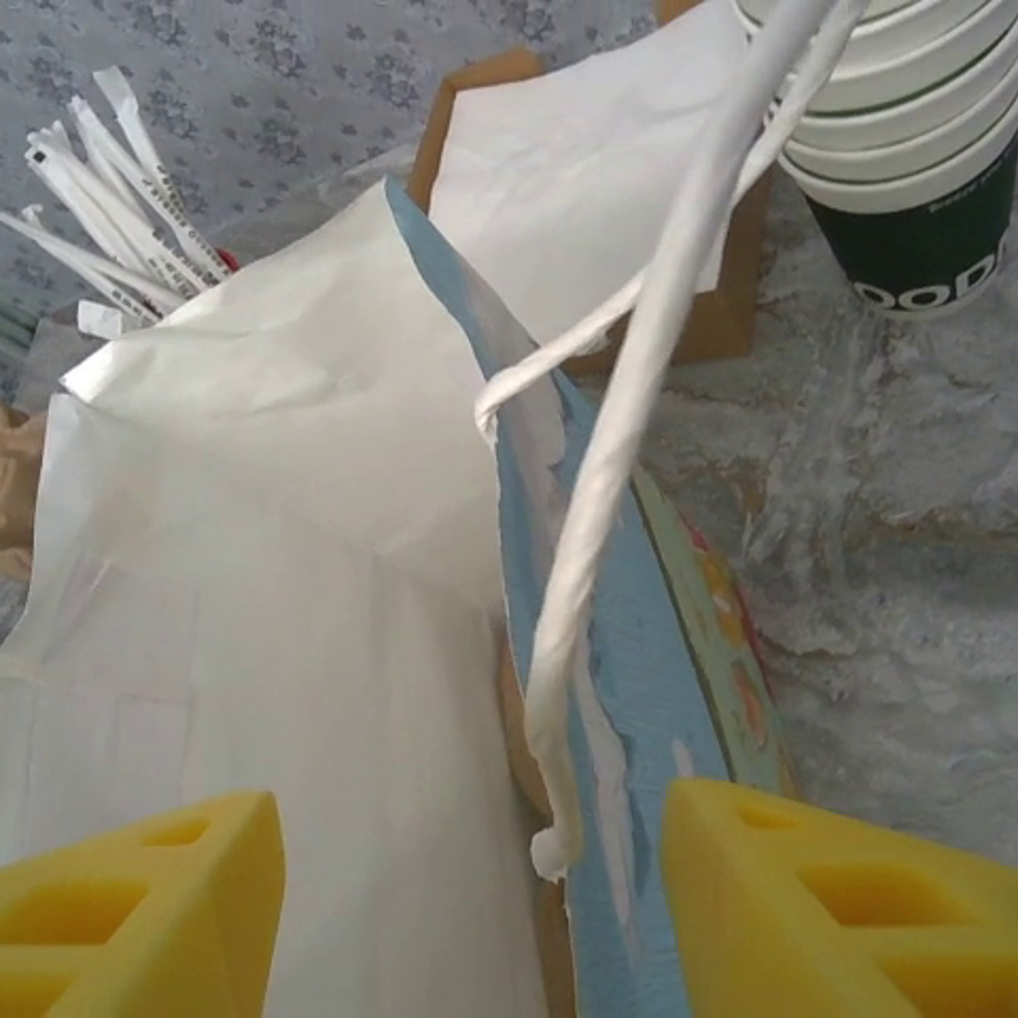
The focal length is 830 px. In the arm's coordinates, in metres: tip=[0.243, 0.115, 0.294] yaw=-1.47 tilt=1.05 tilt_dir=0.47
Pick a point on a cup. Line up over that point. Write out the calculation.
Cup: at (847, 132)
Spot straight below the gripper: (877, 911)
Error right in the image: about 0.067 m, after correcting for the viewing angle (in raw pixels, the point is left of the landing spot)
Error up in the image: about 0.229 m
Image right, in the arm's axes = (cos(yaw), sin(yaw)) = (cos(-1.47), sin(-1.47)) = (0.101, -0.995)
Image up, in the arm's axes = (-sin(yaw), cos(yaw)) = (0.995, 0.101)
Move = error right * image right + error up * image up = 0.067 * (0.101, -0.995) + 0.229 * (0.995, 0.101) = (0.235, -0.044) m
New position = tip + move = (0.243, 0.115) + (0.235, -0.044) = (0.478, 0.071) m
Length of the move = sqrt(0.235^2 + (-0.044)^2) = 0.239 m
Lined up before moving (within 0.02 m)? 0.239 >= 0.02, so no
